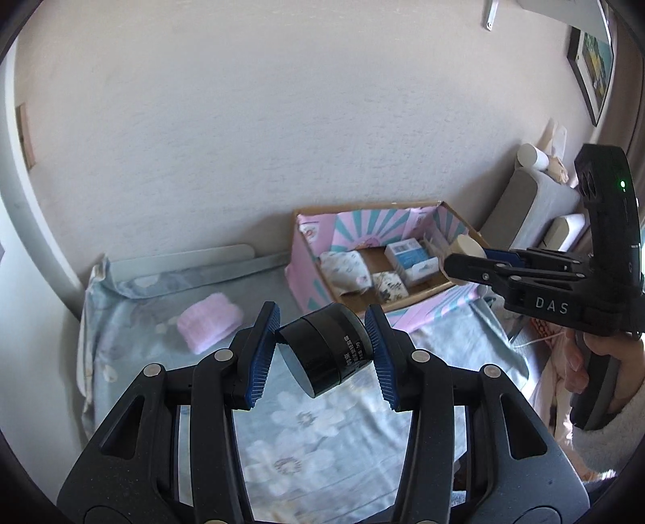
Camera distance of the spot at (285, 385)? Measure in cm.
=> 27.4 cm.
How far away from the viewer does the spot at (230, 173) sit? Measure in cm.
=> 28.8 cm.
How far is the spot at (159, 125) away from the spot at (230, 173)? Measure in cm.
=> 11.3 cm.
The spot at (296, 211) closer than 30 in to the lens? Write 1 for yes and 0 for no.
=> 1
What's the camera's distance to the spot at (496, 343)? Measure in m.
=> 0.351 m.
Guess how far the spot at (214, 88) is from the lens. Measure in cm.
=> 20.7 cm.
